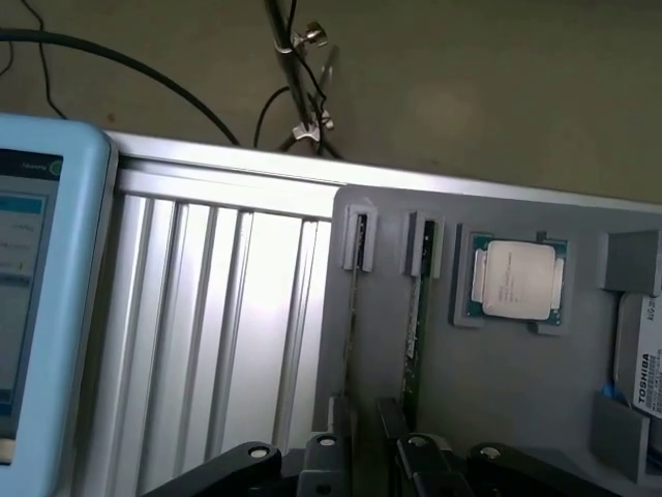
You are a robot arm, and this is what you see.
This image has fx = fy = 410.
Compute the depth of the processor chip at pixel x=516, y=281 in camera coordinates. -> ~22.4 cm.
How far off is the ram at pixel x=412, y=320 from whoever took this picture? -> ~22.8 cm.
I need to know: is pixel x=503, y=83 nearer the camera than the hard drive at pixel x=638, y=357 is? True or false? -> False.
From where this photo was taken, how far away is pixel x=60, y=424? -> ~20.9 cm.
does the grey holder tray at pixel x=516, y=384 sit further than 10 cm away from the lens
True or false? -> True.
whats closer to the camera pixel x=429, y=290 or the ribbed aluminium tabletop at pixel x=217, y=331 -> Pixel x=429, y=290.
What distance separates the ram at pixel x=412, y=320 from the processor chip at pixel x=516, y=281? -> ~6.1 cm.
